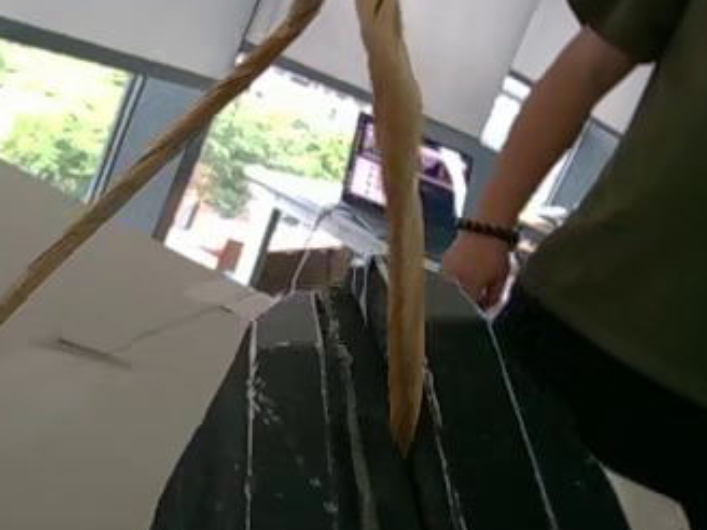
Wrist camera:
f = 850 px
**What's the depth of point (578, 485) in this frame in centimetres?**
6.5

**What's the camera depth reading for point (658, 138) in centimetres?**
100.5

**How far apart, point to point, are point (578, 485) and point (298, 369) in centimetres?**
2.4

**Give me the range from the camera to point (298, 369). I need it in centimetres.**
7.2

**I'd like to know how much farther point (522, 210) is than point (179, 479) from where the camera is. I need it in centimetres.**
95.8

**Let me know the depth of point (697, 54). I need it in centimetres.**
98.8

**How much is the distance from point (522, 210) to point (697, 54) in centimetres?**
25.6

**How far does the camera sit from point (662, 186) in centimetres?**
98.9

